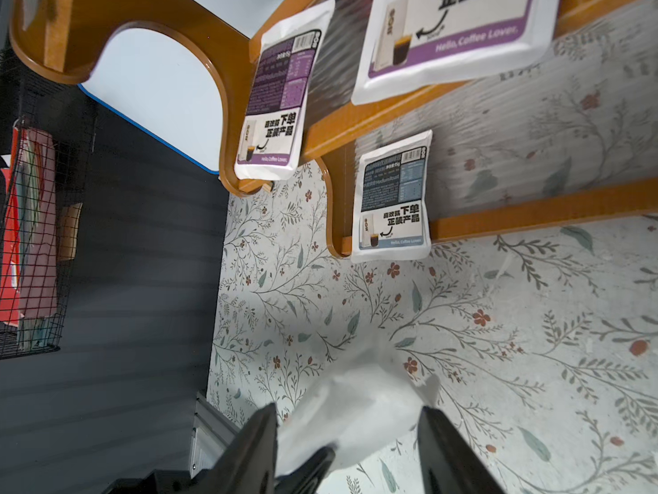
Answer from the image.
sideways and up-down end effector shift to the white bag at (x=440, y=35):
3.9 cm right and 10.9 cm up.
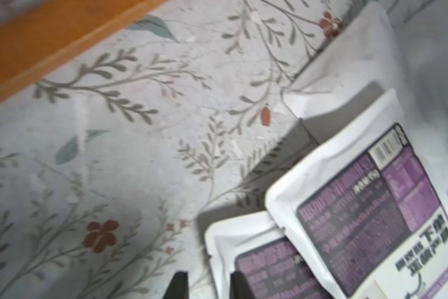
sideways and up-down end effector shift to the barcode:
10.0 cm right and 1.1 cm up.
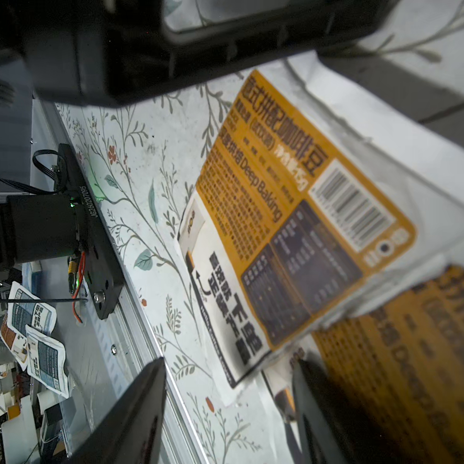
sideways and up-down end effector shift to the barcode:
3.4 cm right and 5.8 cm up.
